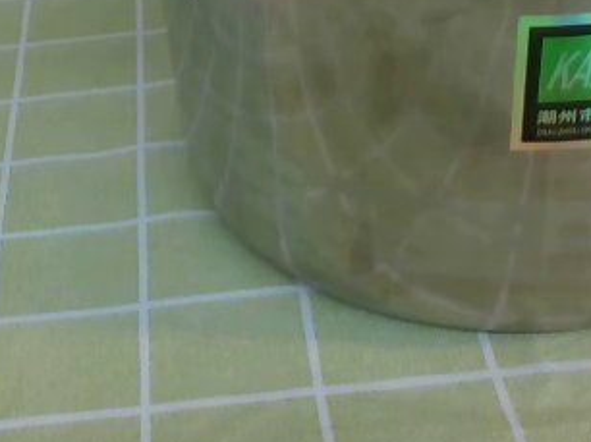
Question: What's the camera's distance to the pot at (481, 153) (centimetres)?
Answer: 29.4

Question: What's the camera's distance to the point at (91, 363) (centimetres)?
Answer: 34.9

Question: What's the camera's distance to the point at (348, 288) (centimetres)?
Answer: 35.3

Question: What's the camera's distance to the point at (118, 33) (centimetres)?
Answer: 49.8

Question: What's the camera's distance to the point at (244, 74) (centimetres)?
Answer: 32.1

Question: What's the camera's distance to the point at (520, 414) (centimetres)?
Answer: 32.7

